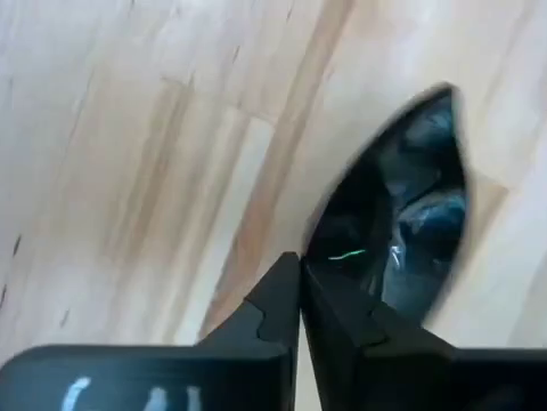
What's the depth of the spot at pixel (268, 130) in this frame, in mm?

129 mm

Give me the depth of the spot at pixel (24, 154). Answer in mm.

104 mm

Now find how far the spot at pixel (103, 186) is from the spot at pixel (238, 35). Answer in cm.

6.4 cm

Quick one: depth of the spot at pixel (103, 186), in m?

0.113 m

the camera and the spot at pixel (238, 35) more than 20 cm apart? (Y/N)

N

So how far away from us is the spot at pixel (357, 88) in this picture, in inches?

5.4 in

